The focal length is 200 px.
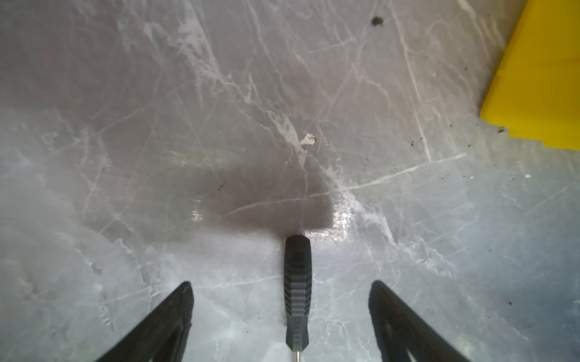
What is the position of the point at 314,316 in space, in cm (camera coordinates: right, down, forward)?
(2.0, 9.1, 14.2)

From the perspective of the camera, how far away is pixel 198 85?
0.098 metres

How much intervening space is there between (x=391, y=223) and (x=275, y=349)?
11.8 cm

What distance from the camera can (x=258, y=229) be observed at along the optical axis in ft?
0.397

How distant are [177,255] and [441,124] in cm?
16.7

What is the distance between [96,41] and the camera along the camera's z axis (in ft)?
0.296

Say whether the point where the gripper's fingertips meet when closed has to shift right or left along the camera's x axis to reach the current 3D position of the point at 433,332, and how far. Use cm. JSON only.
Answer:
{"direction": "right", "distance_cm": 4.9}

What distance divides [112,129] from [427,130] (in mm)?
164

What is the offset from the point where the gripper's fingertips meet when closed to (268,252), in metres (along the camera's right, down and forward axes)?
(-0.011, -0.007, 0.030)

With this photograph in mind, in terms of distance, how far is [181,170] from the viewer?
10.8 centimetres

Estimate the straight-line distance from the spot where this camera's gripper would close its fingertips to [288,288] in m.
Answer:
0.021

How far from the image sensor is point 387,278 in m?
0.138

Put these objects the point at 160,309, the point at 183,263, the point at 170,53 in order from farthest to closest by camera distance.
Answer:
the point at 183,263, the point at 170,53, the point at 160,309

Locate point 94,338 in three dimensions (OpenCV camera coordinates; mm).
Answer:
(-125, 98, 132)

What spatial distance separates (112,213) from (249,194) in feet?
0.247

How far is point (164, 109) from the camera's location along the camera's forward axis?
0.327ft

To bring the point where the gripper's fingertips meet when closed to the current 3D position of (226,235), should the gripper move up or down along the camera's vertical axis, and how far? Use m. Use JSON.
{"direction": "up", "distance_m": 0.019}

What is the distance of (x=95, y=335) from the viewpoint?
5.18 inches

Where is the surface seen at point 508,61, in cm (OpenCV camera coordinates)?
(10.7, -5.2, 9.7)

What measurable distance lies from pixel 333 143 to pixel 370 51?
0.045 m

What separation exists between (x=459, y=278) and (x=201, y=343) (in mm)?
185

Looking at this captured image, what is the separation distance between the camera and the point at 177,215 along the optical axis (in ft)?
0.376

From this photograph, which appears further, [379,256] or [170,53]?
[379,256]

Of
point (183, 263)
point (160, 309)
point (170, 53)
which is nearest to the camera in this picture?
point (160, 309)

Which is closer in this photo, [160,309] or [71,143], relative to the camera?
[160,309]

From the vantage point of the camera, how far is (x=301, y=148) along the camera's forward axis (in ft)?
0.361

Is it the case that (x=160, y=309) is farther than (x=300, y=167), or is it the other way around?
(x=300, y=167)
